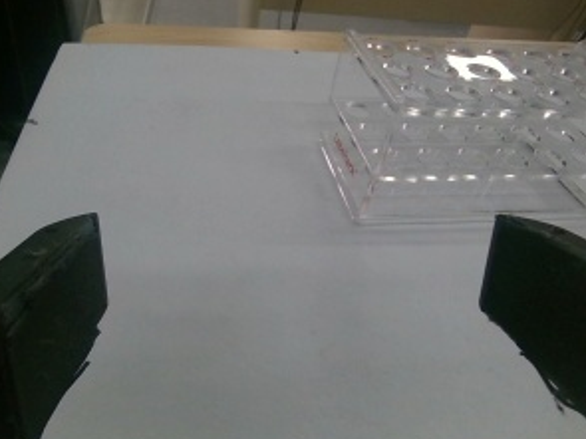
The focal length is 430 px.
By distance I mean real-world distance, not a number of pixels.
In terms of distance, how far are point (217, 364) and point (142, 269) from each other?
5.9cm

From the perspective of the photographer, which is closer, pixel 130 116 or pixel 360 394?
pixel 360 394

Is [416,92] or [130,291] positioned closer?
[130,291]

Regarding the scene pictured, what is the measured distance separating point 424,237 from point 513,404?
0.09 metres

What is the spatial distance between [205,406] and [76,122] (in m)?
0.21

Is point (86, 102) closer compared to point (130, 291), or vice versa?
point (130, 291)

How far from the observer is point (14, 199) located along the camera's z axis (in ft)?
0.69

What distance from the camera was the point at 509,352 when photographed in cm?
19.6

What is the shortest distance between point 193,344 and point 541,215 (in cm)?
21.8

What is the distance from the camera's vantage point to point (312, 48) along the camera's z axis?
45.5cm

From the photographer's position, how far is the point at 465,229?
252mm

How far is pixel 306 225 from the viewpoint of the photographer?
23.3cm

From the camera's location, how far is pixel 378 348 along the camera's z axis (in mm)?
185

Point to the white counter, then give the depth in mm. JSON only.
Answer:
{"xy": [223, 187], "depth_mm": 244}

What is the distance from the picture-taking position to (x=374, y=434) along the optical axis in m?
0.16

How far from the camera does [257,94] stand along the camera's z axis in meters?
0.33

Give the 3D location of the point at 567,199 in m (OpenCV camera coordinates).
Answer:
(0.162, -0.012, 0.274)

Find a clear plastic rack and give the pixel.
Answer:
[481,128]

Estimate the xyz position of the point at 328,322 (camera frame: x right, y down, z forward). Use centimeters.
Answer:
(1.5, 4.5, 19.0)
